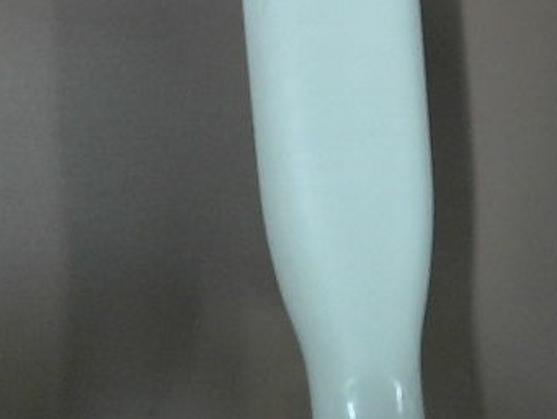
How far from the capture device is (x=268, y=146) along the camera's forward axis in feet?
0.533

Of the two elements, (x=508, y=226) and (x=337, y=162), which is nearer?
(x=337, y=162)

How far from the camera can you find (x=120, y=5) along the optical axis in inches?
8.71

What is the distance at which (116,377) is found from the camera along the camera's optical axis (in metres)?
0.218

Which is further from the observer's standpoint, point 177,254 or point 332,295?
point 177,254

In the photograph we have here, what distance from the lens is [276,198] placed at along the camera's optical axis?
0.530 feet

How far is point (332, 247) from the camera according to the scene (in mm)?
159

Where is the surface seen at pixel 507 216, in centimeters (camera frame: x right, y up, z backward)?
(6.6, -0.2, -21.6)

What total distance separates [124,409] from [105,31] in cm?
10.7

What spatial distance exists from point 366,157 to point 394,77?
0.061ft

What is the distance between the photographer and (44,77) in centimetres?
22.1

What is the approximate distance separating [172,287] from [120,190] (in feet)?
0.102

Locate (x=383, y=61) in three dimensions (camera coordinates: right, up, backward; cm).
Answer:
(2.3, 3.2, -16.2)

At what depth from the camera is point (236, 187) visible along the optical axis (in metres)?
0.218

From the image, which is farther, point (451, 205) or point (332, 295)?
point (451, 205)

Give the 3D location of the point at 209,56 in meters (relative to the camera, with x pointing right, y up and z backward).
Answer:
(-0.020, 0.044, -0.220)

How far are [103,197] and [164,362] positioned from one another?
0.163ft

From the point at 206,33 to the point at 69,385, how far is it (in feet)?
0.350

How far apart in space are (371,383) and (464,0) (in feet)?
0.394

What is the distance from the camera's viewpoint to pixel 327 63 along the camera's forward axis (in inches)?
6.37

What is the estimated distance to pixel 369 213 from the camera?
6.30 inches
